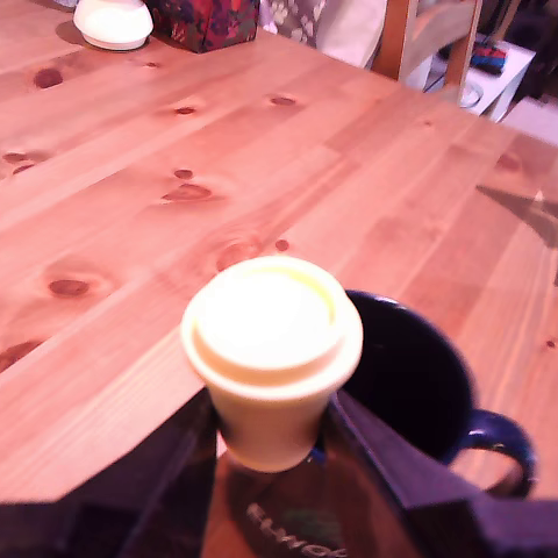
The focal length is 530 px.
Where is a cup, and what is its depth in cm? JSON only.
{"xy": [272, 328], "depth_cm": 10.0}
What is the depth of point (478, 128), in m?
0.556
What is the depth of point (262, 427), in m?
0.106
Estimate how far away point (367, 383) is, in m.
0.238
